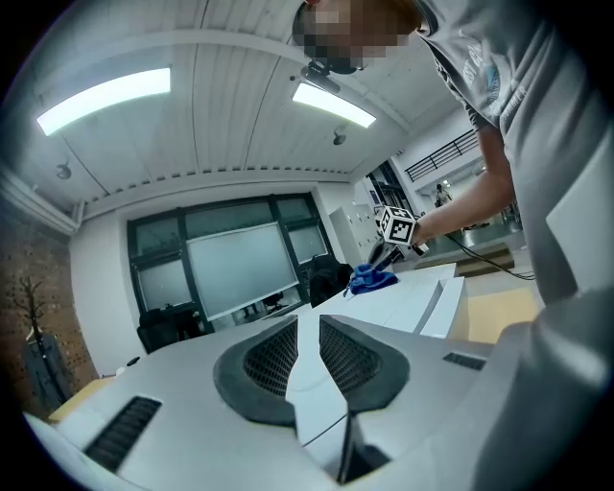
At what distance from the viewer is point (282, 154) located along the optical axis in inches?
87.30

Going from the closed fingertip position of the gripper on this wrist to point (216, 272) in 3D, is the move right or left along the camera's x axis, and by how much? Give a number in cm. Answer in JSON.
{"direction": "left", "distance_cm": 147.8}

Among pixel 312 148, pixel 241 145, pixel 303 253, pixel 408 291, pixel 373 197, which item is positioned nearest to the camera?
pixel 408 291

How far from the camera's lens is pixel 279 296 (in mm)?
2496

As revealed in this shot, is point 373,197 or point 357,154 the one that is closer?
point 357,154

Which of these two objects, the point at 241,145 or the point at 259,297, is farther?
the point at 259,297

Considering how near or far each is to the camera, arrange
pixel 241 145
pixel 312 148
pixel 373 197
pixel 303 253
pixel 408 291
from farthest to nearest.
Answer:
pixel 373 197 → pixel 303 253 → pixel 312 148 → pixel 241 145 → pixel 408 291

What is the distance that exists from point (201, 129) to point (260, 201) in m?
1.682

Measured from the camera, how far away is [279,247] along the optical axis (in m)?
2.700

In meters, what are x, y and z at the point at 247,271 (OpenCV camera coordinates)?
(-1.020, 0.457, 2.323)

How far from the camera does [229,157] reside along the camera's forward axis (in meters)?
1.825

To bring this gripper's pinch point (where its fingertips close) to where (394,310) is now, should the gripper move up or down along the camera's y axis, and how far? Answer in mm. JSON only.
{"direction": "down", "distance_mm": 61}

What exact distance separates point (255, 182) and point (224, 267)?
1.528m

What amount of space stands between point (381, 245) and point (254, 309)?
2.411 metres

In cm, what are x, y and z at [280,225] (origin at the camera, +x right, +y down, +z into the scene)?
(-53.9, -37.2, 276.6)

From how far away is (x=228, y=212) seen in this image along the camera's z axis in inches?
96.72

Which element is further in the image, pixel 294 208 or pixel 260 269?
pixel 294 208

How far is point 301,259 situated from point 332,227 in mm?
917

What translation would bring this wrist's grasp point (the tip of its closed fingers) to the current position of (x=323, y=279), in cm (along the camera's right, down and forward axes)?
(10.6, 20.4, 94.2)

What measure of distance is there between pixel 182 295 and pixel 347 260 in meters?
2.951

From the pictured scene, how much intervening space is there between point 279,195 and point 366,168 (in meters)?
2.222

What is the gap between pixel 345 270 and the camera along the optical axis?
137.6 cm

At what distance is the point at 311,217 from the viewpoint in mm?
3230

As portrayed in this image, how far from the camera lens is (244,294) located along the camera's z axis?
7.211 feet

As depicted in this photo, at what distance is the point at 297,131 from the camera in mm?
1813

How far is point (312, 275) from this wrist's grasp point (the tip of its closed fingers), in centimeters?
102.1

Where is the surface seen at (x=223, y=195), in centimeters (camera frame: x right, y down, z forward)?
(-145.1, -84.9, 218.9)
